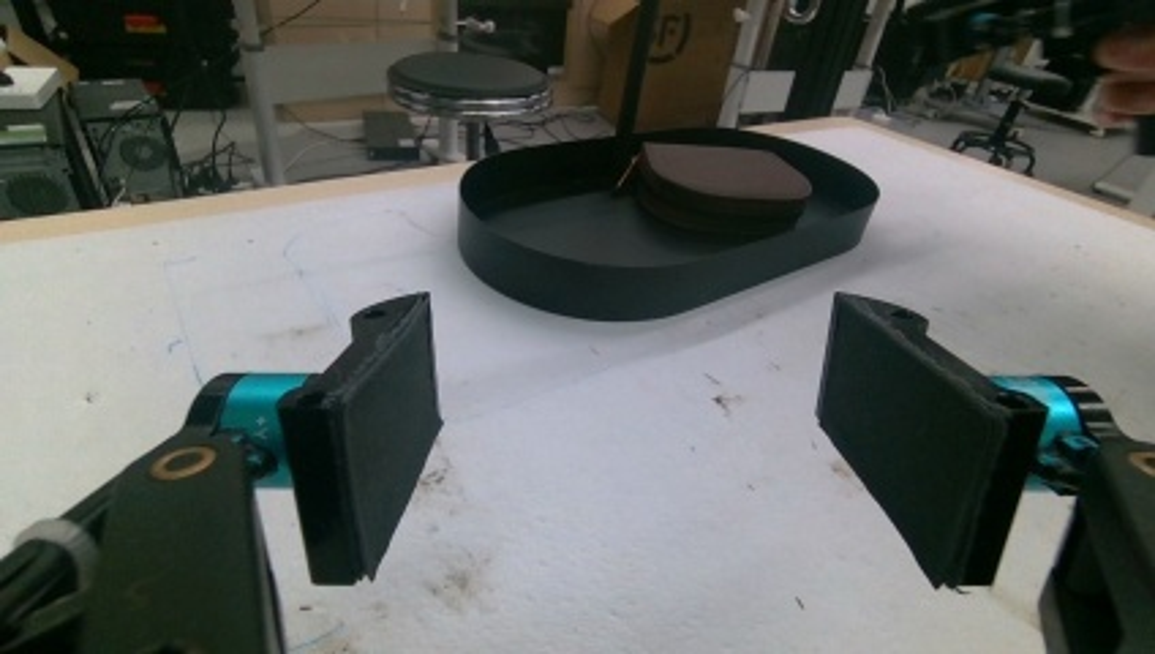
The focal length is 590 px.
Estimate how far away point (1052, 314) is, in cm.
35.1
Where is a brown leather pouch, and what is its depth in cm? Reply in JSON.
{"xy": [715, 189], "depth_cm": 36.1}
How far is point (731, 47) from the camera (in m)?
2.49
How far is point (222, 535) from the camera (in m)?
0.05
